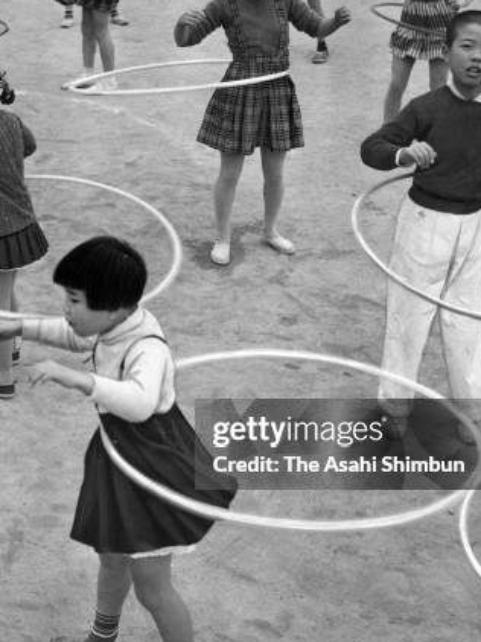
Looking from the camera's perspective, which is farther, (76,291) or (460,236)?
(460,236)

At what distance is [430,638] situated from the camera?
13.7 ft

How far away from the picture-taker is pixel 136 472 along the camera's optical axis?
3439 mm

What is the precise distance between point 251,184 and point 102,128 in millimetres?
1417

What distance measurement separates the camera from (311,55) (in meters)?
10.7

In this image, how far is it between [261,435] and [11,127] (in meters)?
1.75

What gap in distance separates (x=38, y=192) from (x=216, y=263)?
1475 mm

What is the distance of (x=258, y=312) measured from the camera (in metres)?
6.34

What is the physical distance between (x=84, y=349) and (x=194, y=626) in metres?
1.19

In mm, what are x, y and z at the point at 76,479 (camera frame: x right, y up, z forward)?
(-666, -647, 4922)

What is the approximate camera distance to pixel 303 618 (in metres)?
4.25

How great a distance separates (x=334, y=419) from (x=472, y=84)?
1.67 m

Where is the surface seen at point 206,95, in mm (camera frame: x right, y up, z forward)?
(-272, 1797, 9539)

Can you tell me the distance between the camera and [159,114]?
9081 mm

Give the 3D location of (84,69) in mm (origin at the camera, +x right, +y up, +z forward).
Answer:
(-1258, 2031, 9663)

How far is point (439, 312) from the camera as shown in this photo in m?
5.16

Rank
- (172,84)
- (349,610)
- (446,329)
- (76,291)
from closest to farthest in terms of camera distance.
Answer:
1. (76,291)
2. (349,610)
3. (446,329)
4. (172,84)

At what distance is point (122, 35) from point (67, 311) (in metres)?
8.12

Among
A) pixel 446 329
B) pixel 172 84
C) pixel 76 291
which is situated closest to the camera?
pixel 76 291

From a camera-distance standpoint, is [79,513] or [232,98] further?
[232,98]

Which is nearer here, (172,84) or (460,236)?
(460,236)

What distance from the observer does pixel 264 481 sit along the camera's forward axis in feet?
16.6

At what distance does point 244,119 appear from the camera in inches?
255
